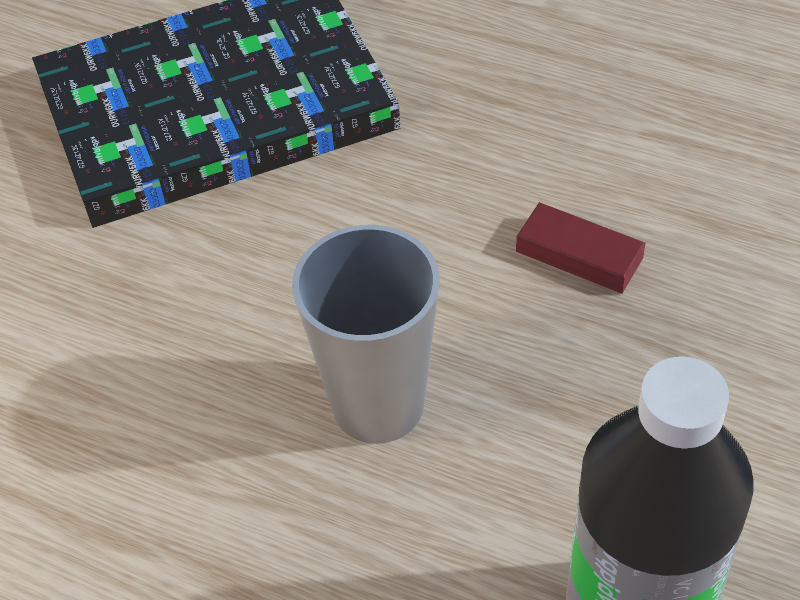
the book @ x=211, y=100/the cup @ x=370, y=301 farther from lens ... book
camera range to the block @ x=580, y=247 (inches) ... 29.5
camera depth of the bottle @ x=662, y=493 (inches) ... 19.7
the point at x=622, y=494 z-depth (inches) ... 20.0
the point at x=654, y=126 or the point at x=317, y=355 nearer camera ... point at x=317, y=355
